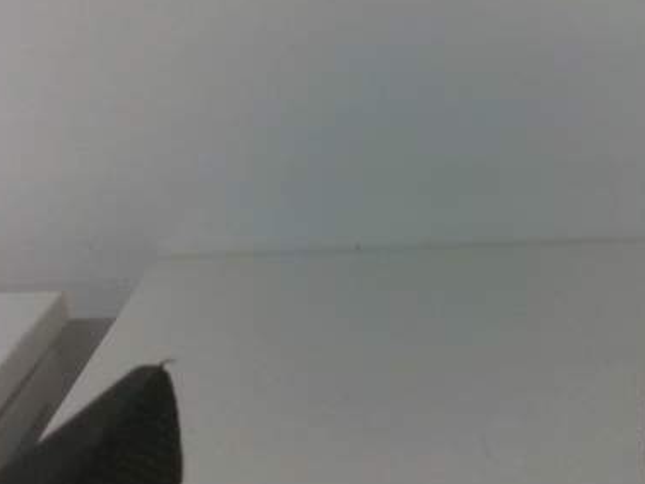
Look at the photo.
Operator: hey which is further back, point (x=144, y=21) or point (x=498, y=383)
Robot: point (x=144, y=21)
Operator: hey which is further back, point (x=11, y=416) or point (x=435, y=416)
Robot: point (x=11, y=416)
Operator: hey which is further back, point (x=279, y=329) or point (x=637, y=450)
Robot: point (x=279, y=329)
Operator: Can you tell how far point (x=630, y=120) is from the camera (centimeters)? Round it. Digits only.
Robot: 59
